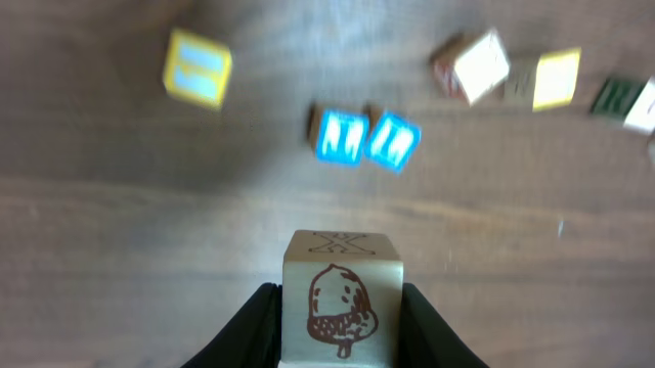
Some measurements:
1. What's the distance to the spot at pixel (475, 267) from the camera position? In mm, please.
Roughly 314 millimetres from the viewpoint.
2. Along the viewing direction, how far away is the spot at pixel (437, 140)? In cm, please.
I'd say 25.4 centimetres.
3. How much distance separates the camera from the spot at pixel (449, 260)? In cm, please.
The spot at pixel (449, 260) sits about 30.4 centimetres away.
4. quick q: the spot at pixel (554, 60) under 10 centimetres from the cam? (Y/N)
N
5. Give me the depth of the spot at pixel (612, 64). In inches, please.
Estimated at 10.0 inches.
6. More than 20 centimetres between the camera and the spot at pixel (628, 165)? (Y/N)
Y
